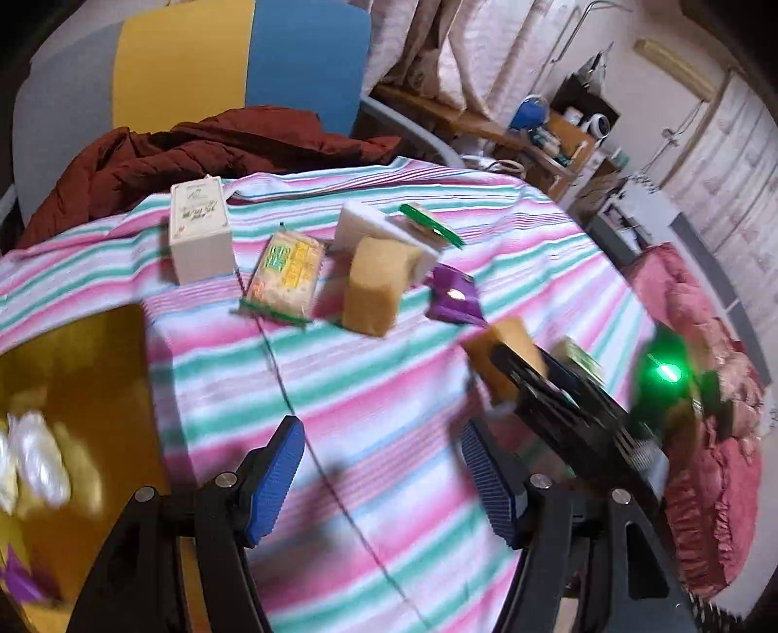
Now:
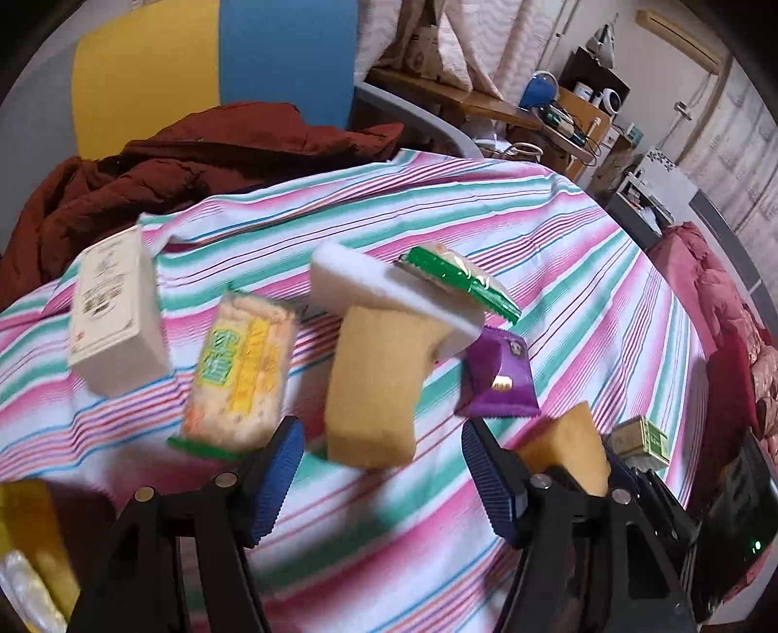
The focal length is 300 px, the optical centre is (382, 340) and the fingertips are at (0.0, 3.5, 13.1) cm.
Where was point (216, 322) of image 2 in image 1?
[273, 240]
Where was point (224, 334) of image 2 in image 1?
[280, 247]
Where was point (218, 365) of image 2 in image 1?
[276, 261]
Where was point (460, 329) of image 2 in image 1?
[428, 252]
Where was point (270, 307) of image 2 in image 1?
[308, 238]
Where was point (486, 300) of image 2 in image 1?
[445, 235]
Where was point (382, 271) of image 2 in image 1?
[384, 217]
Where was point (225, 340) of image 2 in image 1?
[280, 249]
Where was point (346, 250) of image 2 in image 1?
[363, 205]
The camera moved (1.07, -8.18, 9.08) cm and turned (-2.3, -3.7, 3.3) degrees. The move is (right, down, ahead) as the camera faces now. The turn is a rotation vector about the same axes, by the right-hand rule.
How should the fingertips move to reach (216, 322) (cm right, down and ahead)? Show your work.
Match in image 1: (273, 240)
Lens distortion: too large to triangulate
Depth by eye ≈ 15.3 cm
Right of the camera ≈ -9.5 cm
Down from the camera ≈ -1.1 cm
Offset = (right, down, depth) - fingertips = (-9.5, -1.1, 15.3) - (0.0, 3.5, 13.1) = (-9.5, -4.6, 2.2) cm
Would closing now pinch that exact spot? no
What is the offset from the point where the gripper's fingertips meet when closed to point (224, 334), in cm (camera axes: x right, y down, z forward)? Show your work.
Match in image 1: (280, 247)
Lens distortion: too large to triangulate
Depth by eye ≈ 15.0 cm
Right of the camera ≈ -8.8 cm
Down from the camera ≈ -0.4 cm
Offset = (right, down, depth) - fingertips = (-8.8, -0.4, 15.0) - (0.0, 3.5, 13.1) = (-8.8, -3.9, 1.9) cm
Would closing now pinch that exact spot? no
